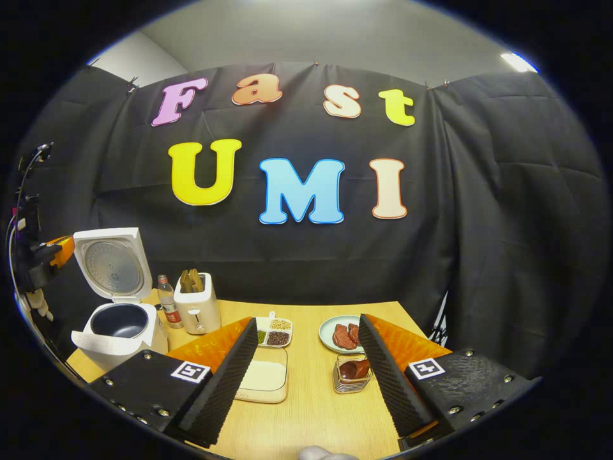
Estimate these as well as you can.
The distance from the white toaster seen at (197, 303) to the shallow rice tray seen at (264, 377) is 29.3 cm.
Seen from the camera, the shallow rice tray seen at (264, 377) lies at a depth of 37.7 cm.
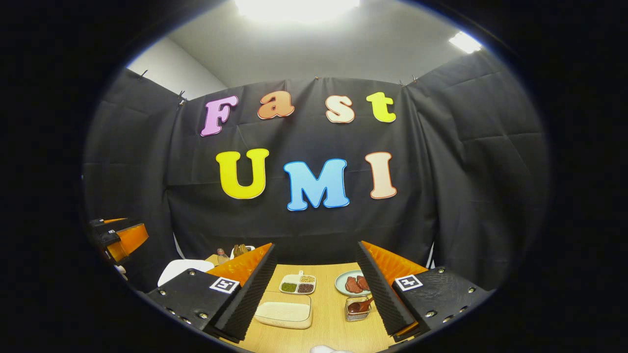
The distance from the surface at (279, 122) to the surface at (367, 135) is 56.2 cm.
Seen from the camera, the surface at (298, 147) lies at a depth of 90.5 cm.
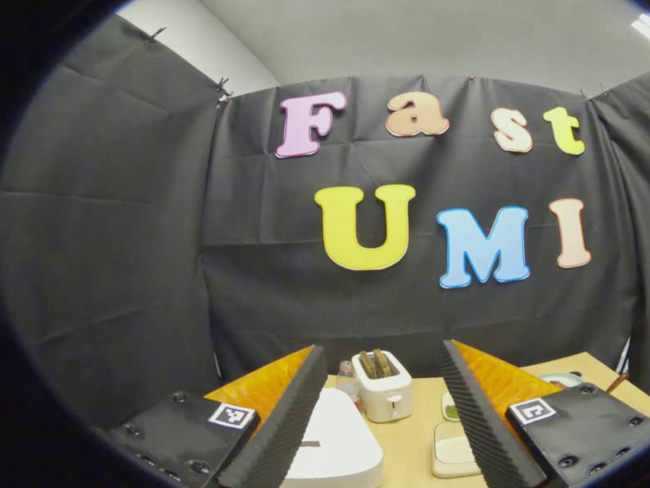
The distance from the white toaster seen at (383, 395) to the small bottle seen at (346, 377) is 11.2 cm.
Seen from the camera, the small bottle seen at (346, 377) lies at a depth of 60.8 cm.
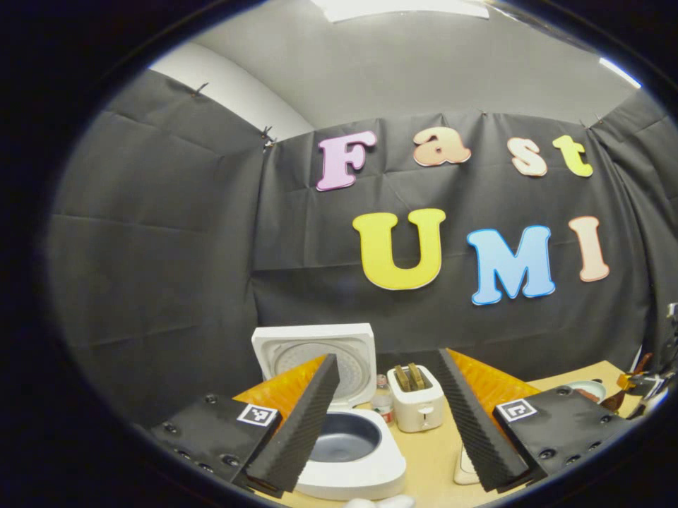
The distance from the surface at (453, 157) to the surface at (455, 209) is 29.1 cm.
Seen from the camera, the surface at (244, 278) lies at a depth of 99.4 cm.
